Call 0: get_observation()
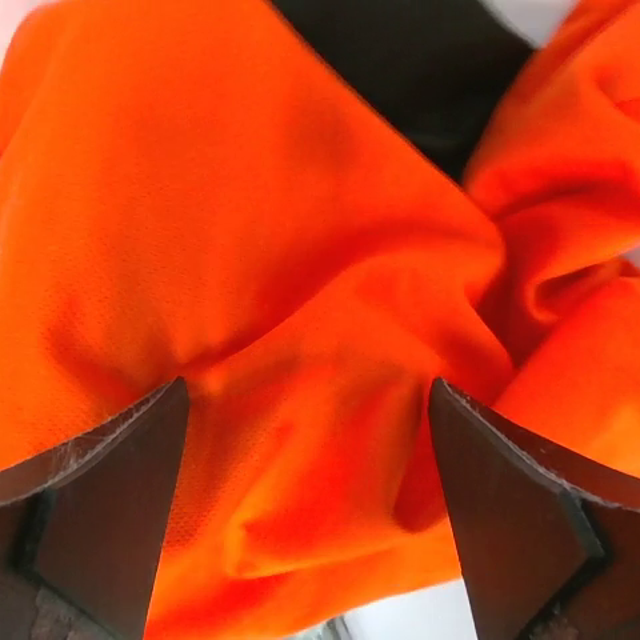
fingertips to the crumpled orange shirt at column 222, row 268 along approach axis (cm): 2.8
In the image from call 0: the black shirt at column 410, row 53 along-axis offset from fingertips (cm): 11.7
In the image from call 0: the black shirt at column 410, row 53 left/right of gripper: right
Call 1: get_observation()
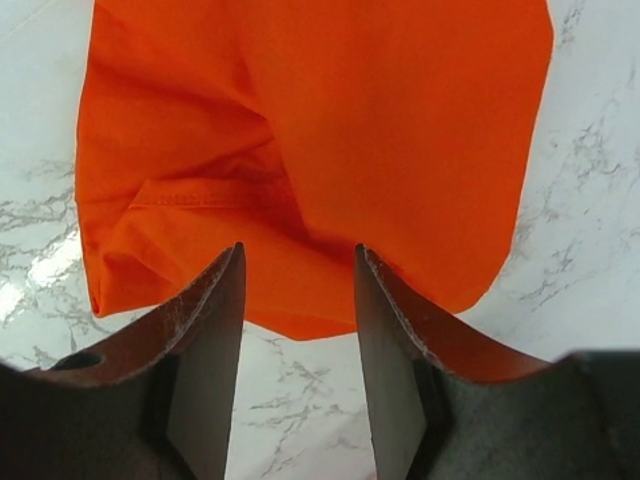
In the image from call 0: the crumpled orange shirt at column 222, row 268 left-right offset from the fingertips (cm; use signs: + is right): -2.4
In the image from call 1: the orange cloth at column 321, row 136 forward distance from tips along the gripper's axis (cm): 8.4
